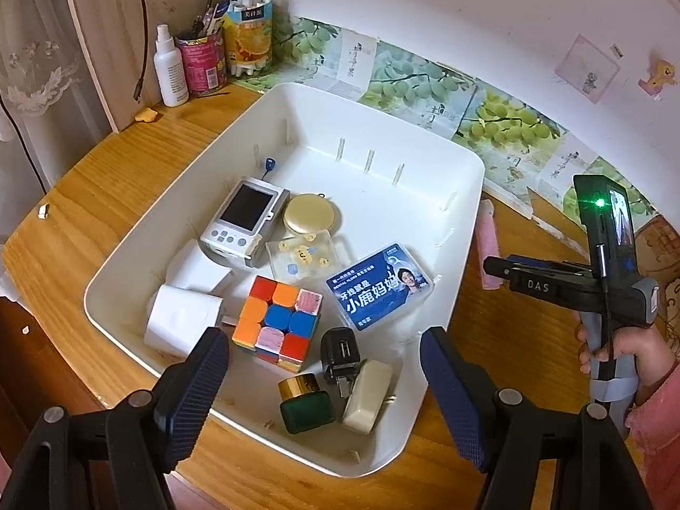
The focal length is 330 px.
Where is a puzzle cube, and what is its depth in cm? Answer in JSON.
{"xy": [279, 321], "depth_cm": 23.1}
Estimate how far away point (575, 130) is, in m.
0.326
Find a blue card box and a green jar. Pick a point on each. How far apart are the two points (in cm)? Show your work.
Blue card box: pixel (381, 286), depth ≈ 27.3 cm
Green jar: pixel (306, 405), depth ≈ 21.7 cm
Difference in the image plane ≈ 10.3 cm
Depth difference = 27.3 − 21.7 = 5.6 cm
Total distance = √(difference in the image plane² + depth difference²) = √(10.3² + 5.6²) = 11.7 cm
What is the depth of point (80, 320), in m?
0.262
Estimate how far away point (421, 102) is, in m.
0.447
